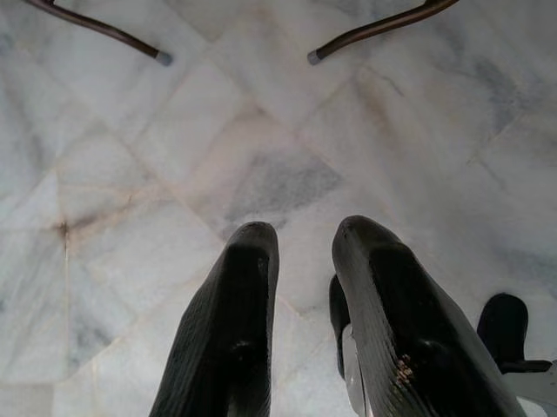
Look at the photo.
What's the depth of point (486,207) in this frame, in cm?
64.8 centimeters
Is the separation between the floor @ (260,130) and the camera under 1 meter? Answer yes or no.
yes
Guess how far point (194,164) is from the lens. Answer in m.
0.735 meters
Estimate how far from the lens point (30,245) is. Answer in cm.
76.9 centimeters
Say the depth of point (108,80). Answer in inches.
32.4 inches
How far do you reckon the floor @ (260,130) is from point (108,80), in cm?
40.1 centimeters
